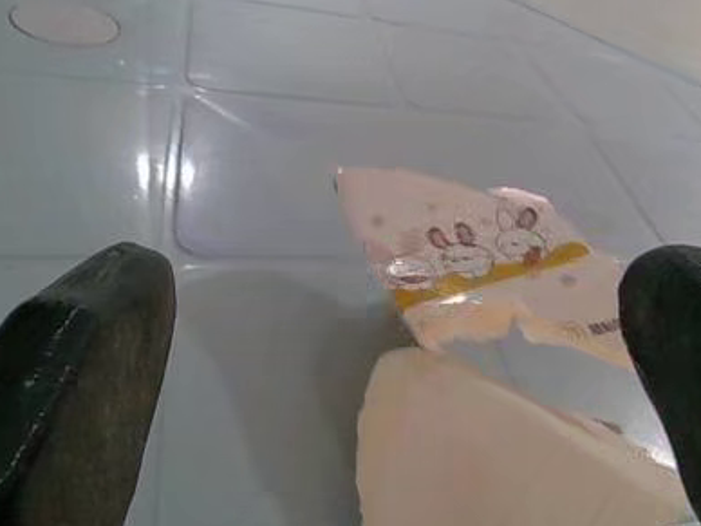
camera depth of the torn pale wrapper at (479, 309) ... 7.5 in.
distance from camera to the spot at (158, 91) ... 11.8 in.
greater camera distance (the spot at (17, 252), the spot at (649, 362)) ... The spot at (17, 252).
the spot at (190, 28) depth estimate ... 14.1 in.
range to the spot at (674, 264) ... 3.7 in.
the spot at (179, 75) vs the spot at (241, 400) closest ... The spot at (241, 400).
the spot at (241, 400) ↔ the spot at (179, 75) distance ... 7.1 in.
